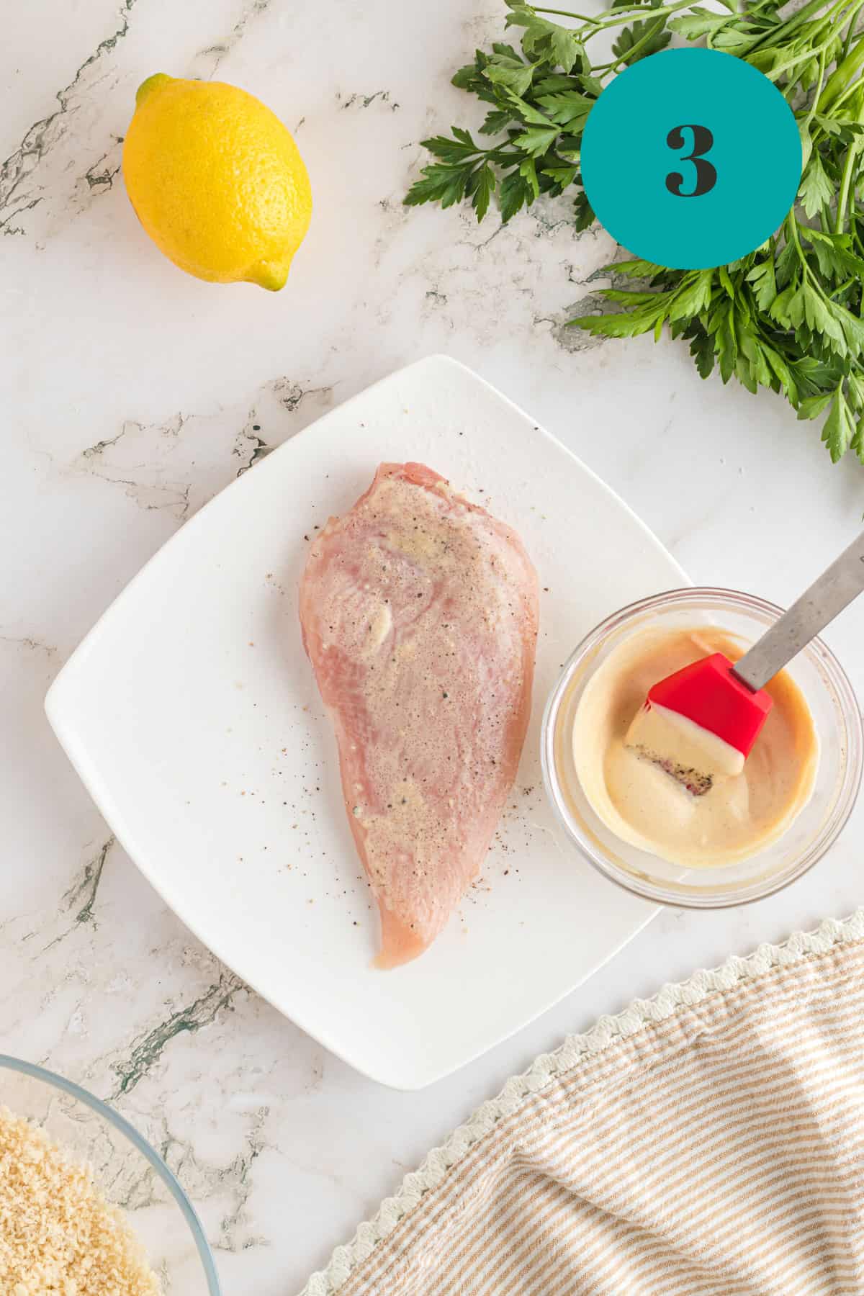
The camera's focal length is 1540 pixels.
Estimate the distance that separates the raw chicken breast at pixel column 421, row 686 and the mayonnaise mixture at pixel column 666, row 798.
Options: 99 mm | 57 mm

99 mm

How far are the lemon at pixel column 217, row 181 and the white square plate at pixel column 268, row 745 from each other?
Options: 207 mm | 101 mm | 50 mm | 24 mm

207 mm

Find the real distance, not the image one, between point column 148, row 826 and point column 726, row 862.
Options: 434 mm | 215 mm

215 mm

Point column 505, row 975 and point column 143, row 468: distance?
Options: 487 mm | 983 mm | 241 mm

241 mm

